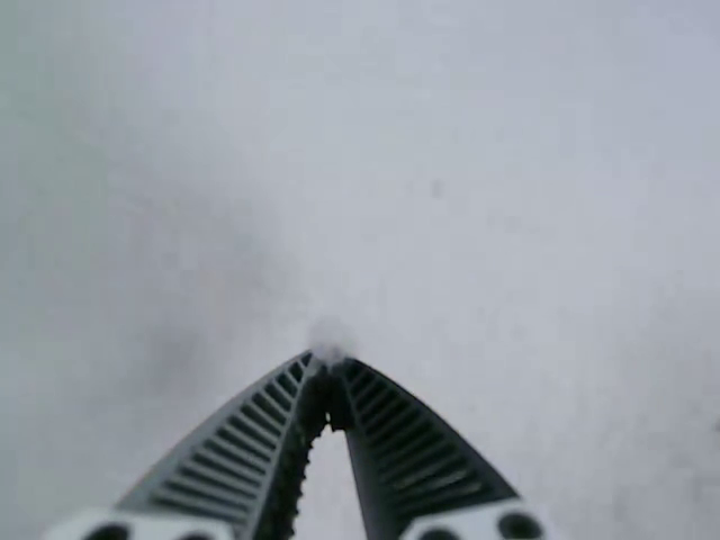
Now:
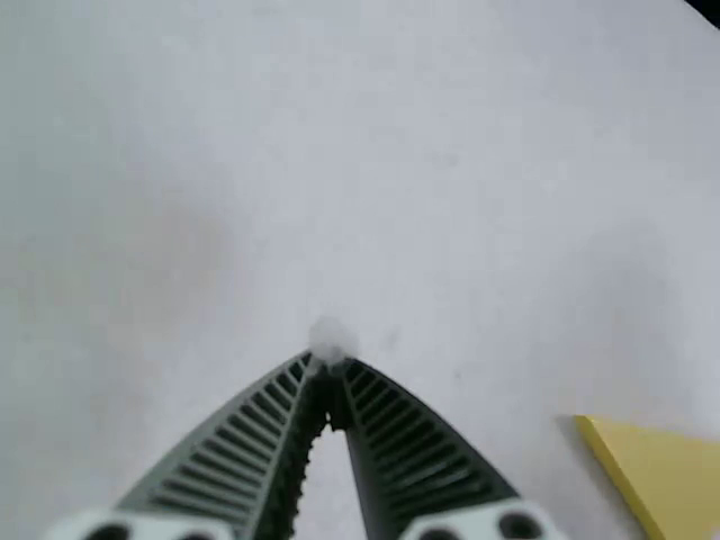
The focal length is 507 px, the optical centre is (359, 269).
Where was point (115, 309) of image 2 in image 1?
[106, 149]
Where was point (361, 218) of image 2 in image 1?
[382, 50]
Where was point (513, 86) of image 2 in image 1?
out of view
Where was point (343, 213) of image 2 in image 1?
[361, 43]
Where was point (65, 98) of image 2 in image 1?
out of view
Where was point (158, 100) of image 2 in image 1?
out of view
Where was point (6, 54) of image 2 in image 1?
out of view
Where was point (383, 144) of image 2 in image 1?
out of view
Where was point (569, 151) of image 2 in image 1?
out of view
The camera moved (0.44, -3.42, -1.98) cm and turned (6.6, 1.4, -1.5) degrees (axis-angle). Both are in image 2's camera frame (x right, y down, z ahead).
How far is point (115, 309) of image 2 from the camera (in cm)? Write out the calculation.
Same point in image 1: (106, 149)
Lens distortion: small
Corrected for the turn = (106, 149) rotated by (-6.6, -1.4, 1.5) degrees = (98, 202)
Disparity in y = 202 - 309 = -107 px
Pixels from centre = 202 - 269 = -67 px
Depth = (focal length × move down - pixels from centre × move ahead) / disparity = (507 × (-3.42) - (-67) × (-1.98)) / (-107) = (-1733.94 - 132.66) / (-107) = -1866.6 / (-107) = 17.4 cm
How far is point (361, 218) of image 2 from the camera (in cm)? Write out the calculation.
Same point in image 1: (382, 50)
Lens distortion: small
Corrected for the turn = (382, 50) rotated by (-6.6, -1.4, 1.5) degrees = (374, 117)
Disparity in y = 117 - 218 = -101 px
Pixels from centre = 117 - 269 = -152 px
Depth = (focal length × move down - pixels from centre × move ahead) / disparity = (507 × (-3.42) - (-152) × (-1.98)) / (-101) = (-1733.94 - 300.96) / (-101) = -2034.9 / (-101) = 20.1 cm
